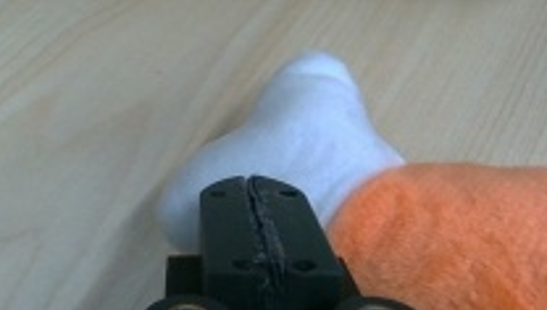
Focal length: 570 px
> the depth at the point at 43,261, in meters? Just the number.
0.123
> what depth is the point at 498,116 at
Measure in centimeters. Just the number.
16.3
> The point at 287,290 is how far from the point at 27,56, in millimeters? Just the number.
109
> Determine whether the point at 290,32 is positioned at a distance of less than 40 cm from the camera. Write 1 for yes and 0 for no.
1
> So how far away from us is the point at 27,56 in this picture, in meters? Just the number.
0.149
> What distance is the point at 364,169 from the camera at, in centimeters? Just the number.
11.7
